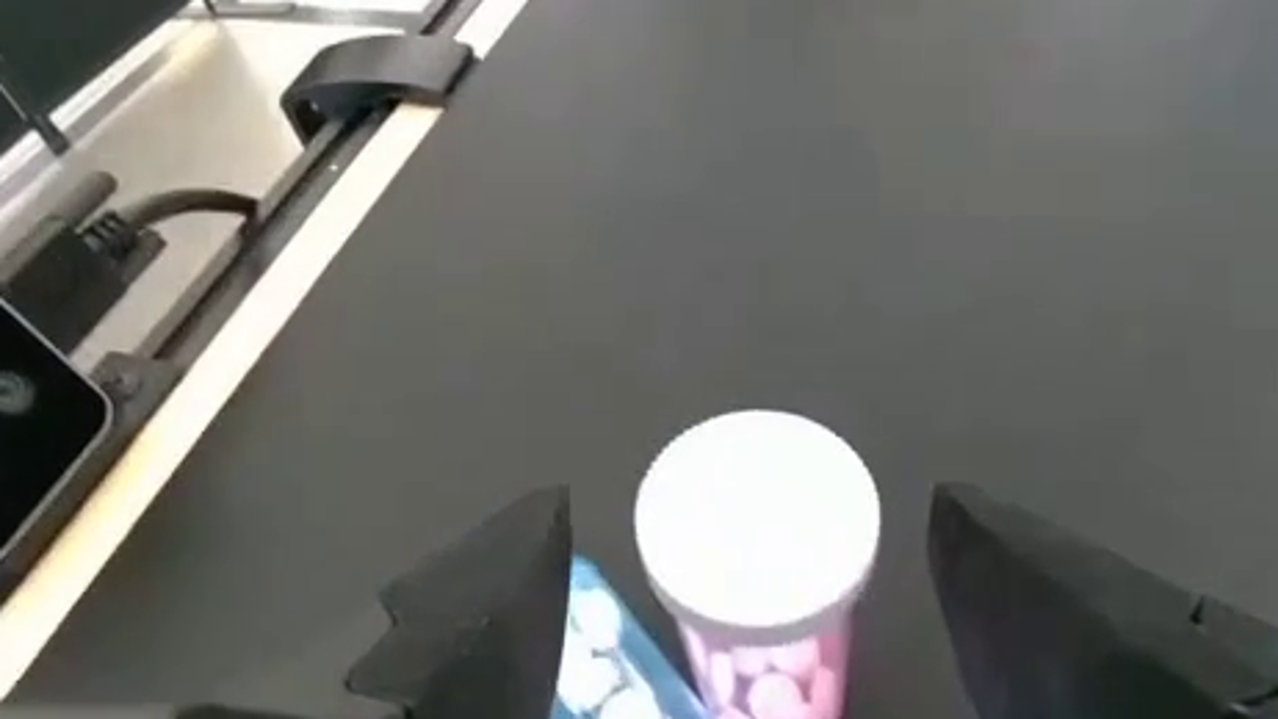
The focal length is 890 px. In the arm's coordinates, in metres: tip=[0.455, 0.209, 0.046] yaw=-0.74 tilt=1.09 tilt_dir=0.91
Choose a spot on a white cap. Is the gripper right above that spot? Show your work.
White cap: at (759, 496)
Going straight down, the gripper lands at: (748, 515)
Error right in the image ≈ 0.002 m
Error up in the image ≈ -0.004 m
Image right, in the arm's axes = (cos(yaw), sin(yaw)) = (cos(-0.74), sin(-0.74)) = (0.738, -0.674)
Image up, in the arm's axes = (-sin(yaw), cos(yaw)) = (0.674, 0.738)
Move = error right × image right + error up × image up = 0.002 × (0.738, -0.674) + (-0.004) × (0.674, 0.738) = (-0.001, -0.004) m
Target = tip + move = (0.455, 0.209) + (-0.001, -0.004) = (0.454, 0.205) m
Distance to move = √((-0.001)² + (-0.004)²) = 0.004 m
Lined up (within 0.02 m)? 0.004 < 0.02, so yes
